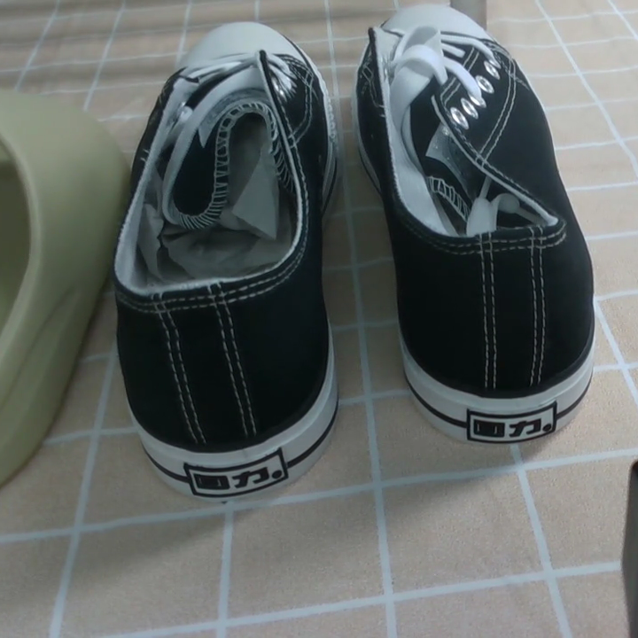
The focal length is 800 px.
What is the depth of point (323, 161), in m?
0.33
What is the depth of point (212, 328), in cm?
22.7
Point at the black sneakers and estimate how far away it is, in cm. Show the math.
Location: (227, 292)
Opposite edges: (114, 262), (321, 260)
Apparent size = √((321 − 114)² + (262 − 260)²) = 207 px
True size ≈ 6.2 cm
Depth = focal length × true size / apparent size = 800 × 6.2 / 207 = 24.0 cm
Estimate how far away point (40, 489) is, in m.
0.28
